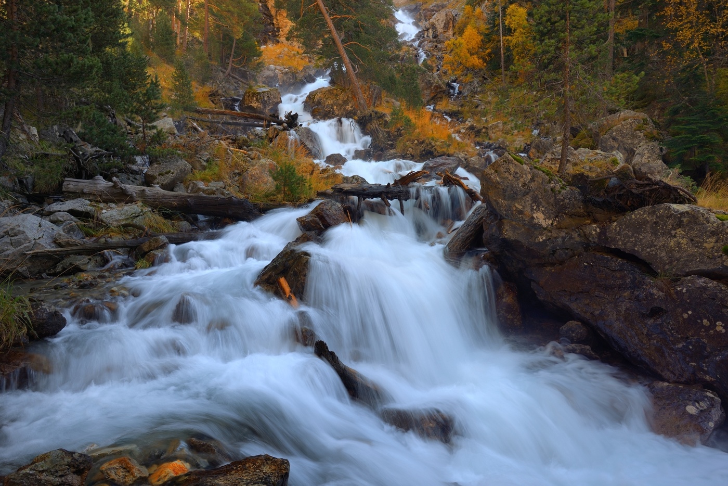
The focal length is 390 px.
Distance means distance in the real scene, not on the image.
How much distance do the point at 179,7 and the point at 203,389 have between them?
37.5 m

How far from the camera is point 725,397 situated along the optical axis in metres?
4.55

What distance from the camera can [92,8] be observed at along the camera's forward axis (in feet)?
33.3

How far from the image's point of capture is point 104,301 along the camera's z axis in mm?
6004

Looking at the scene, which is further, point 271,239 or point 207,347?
point 271,239

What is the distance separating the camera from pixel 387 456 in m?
4.07

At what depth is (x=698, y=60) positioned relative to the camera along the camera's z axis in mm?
12445

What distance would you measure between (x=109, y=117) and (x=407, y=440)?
13.1 meters

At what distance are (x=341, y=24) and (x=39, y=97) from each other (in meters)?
17.7

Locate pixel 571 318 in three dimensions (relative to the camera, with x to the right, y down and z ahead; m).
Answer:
(3.28, 1.19, 6.22)

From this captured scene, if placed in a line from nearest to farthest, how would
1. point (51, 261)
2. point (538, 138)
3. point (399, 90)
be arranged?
point (51, 261) < point (538, 138) < point (399, 90)

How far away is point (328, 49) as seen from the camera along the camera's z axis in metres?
22.4

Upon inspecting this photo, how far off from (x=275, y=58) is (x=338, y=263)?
1518 inches

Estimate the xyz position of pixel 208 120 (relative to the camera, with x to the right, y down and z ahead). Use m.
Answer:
(-7.08, -5.57, 17.89)

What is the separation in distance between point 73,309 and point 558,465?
261 inches

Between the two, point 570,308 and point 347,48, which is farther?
point 347,48

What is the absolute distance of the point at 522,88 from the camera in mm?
8656

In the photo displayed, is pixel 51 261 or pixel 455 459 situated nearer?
pixel 455 459

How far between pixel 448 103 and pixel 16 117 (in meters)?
23.3

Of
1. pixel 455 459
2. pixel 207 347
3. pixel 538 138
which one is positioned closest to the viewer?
pixel 455 459

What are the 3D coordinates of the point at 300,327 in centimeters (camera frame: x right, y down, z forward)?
(-94, 126, 587)

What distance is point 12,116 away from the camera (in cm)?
814

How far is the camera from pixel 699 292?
4.64 m
